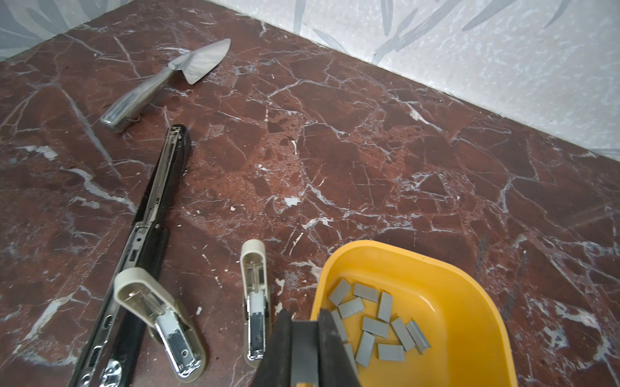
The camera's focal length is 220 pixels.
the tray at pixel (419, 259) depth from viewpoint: 21.0 centimetres.
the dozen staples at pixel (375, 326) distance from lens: 23.0 centimetres.
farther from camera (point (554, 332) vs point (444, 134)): Point (444, 134).
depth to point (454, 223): 31.0 centimetres.
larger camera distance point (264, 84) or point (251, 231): Point (264, 84).
